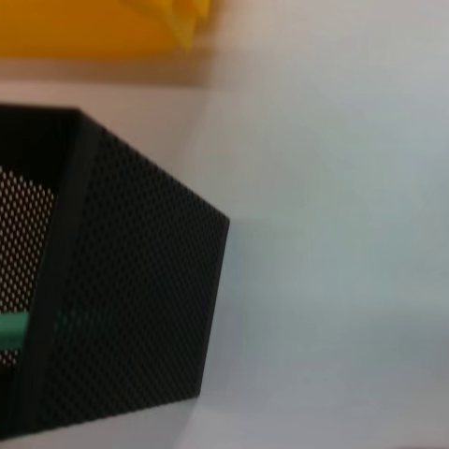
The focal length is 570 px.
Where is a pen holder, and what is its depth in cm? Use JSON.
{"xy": [124, 282], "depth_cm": 16.0}
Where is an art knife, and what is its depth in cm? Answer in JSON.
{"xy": [9, 329], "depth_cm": 18.1}
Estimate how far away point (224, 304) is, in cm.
22.6
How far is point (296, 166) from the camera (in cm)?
23.3
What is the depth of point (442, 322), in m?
0.207
